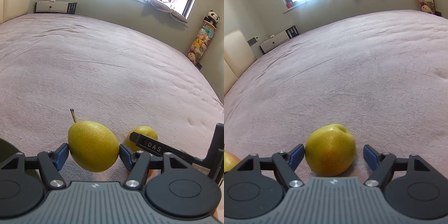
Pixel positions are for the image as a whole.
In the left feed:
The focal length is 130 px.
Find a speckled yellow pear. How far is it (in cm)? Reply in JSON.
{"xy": [92, 147], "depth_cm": 12.7}
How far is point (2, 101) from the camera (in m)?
0.262
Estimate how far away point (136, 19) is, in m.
1.471
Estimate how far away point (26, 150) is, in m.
0.212
